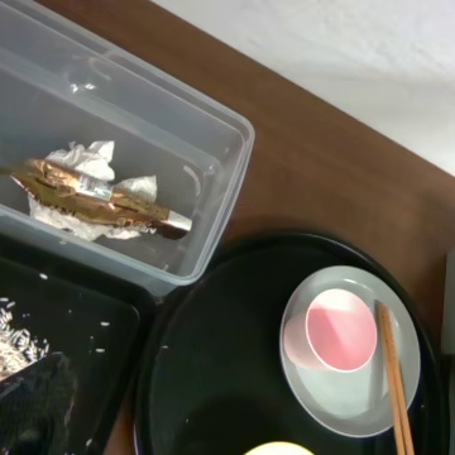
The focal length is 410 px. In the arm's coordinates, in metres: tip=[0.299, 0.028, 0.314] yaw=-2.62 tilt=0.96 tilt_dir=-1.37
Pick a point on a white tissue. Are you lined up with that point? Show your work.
White tissue: at (87, 159)
Where the gripper would land if lowered vertically: (124, 406)
Gap right in the image ≈ -0.070 m
Gap up in the image ≈ 0.210 m
Image right, in the arm's axes = (cos(yaw), sin(yaw)) = (cos(-2.62), sin(-2.62)) = (-0.867, -0.498)
Image up, in the arm's axes = (-sin(yaw), cos(yaw)) = (0.498, -0.867)
Move = gap right × image right + gap up × image up = -0.070 × (-0.867, -0.498) + 0.210 × (0.498, -0.867) = (0.165, -0.147) m
New position = tip + move = (0.299, 0.028) + (0.165, -0.147) = (0.464, -0.119) m
Distance to move = √(0.165² + (-0.147)²) = 0.221 m
Lined up (within 0.02 m)? 0.221 ≥ 0.02, so no
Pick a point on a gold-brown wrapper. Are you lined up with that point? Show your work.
Gold-brown wrapper: at (65, 190)
Where the gripper would land if lowered vertically: (124, 406)
Gap right in the image ≈ -0.083 m
Gap up in the image ≈ 0.175 m
Image right, in the arm's axes = (cos(yaw), sin(yaw)) = (cos(-2.62), sin(-2.62)) = (-0.867, -0.498)
Image up, in the arm's axes = (-sin(yaw), cos(yaw)) = (0.498, -0.867)
Move = gap right × image right + gap up × image up = -0.083 × (-0.867, -0.498) + 0.175 × (0.498, -0.867) = (0.159, -0.110) m
New position = tip + move = (0.299, 0.028) + (0.159, -0.110) = (0.458, -0.082) m
Distance to move = √(0.159² + (-0.110)²) = 0.193 m
Lined up (within 0.02 m)? 0.193 ≥ 0.02, so no
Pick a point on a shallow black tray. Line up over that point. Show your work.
Shallow black tray: at (219, 406)
Where the gripper would land if lowered vertically: (124, 406)
Gap right in the image ≈ 0.090 m
Gap up in the image ≈ 0.002 m
Image right, in the arm's axes = (cos(yaw), sin(yaw)) = (cos(-2.62), sin(-2.62)) = (-0.867, -0.498)
Image up, in the arm's axes = (-sin(yaw), cos(yaw)) = (0.498, -0.867)
Move = gap right × image right + gap up × image up = 0.090 × (-0.867, -0.498) + 0.002 × (0.498, -0.867) = (-0.077, -0.047) m
New position = tip + move = (0.299, 0.028) + (-0.077, -0.047) = (0.222, -0.019) m
Distance to move = √((-0.077)² + (-0.047)²) = 0.090 m
Lined up before moving (within 0.02 m)? 0.090 ≥ 0.02, so no
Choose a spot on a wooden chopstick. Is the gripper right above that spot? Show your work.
Wooden chopstick: at (396, 389)
Where the gripper would land if lowered vertically: (124, 406)
Gap right in the image ≈ 0.291 m
Gap up in the image ≈ 0.022 m
Image right, in the arm's axes = (cos(yaw), sin(yaw)) = (cos(-2.62), sin(-2.62)) = (-0.867, -0.498)
Image up, in the arm's axes = (-sin(yaw), cos(yaw)) = (0.498, -0.867)
Move = gap right × image right + gap up × image up = 0.291 × (-0.867, -0.498) + 0.022 × (0.498, -0.867) = (-0.241, -0.164) m
New position = tip + move = (0.299, 0.028) + (-0.241, -0.164) = (0.058, -0.136) m
Distance to move = √((-0.241)² + (-0.164)²) = 0.292 m
Lined up (within 0.02 m)? 0.292 ≥ 0.02, so no
